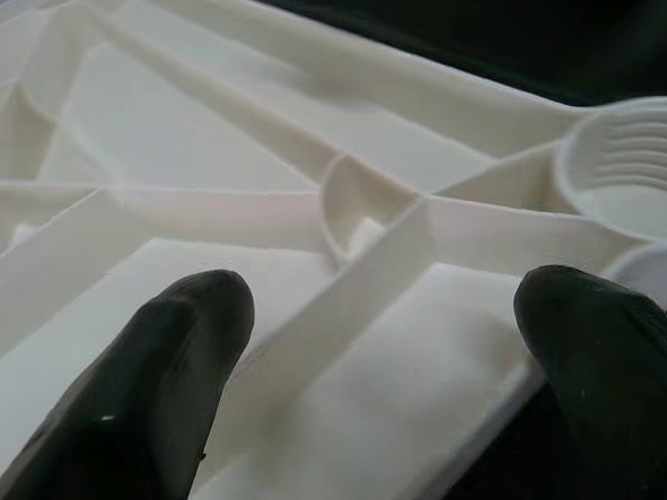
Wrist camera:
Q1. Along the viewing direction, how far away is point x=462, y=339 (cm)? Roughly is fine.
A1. That's 12 centimetres.

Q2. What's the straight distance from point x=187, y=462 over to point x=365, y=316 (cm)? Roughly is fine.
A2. Somewhere around 7 centimetres.

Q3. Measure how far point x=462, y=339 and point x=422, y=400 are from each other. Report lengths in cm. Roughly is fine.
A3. ~2 centimetres

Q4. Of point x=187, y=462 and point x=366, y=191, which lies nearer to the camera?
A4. Point x=187, y=462 is closest.

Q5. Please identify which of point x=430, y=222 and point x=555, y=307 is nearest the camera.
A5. Point x=555, y=307 is nearer the lens.

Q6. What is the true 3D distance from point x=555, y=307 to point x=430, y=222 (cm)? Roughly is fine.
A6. Close to 5 centimetres.

